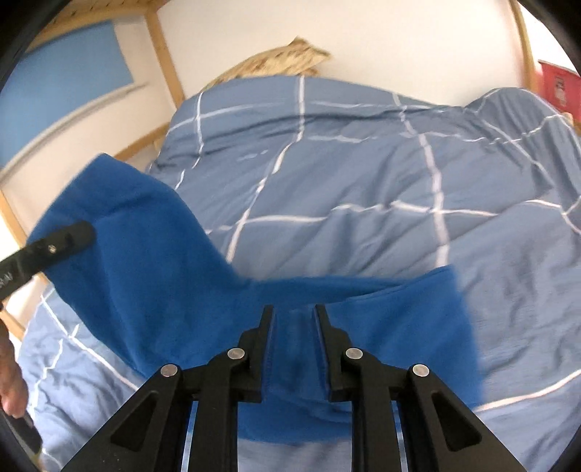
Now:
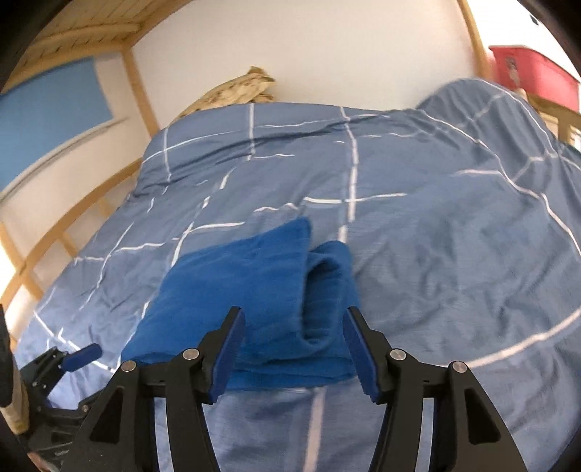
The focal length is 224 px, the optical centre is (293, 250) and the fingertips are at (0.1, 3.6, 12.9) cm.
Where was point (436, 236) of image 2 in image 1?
[520, 270]
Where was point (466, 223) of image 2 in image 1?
[542, 261]
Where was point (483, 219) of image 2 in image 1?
[552, 257]
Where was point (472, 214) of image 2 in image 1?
[545, 251]
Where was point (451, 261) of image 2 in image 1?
[531, 299]
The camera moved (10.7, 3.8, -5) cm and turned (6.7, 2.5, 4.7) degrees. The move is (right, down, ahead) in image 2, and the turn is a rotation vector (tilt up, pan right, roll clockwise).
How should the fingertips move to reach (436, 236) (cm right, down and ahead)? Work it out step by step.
In image 1: (520, 270)
Lens distortion: too large to triangulate
Estimated depth: about 22.6 cm
Right of the camera: about 16.9 cm
Down from the camera: about -1.6 cm
From the fingertips = (right, down, depth) - fingertips = (16.9, -1.6, 22.6) - (0.1, 3.6, 12.9) = (16.8, -5.2, 9.7) cm
Between the fingers? no
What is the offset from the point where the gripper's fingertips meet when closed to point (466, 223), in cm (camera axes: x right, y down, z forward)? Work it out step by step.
In image 1: (542, 261)
Lens distortion: too large to triangulate
Estimated depth: about 21.5 cm
Right of the camera: about 21.3 cm
Down from the camera: about -3.2 cm
From the fingertips = (right, down, depth) - fingertips = (21.3, -3.2, 21.5) - (0.1, 3.6, 12.9) = (21.2, -6.8, 8.6) cm
Between the fingers? no
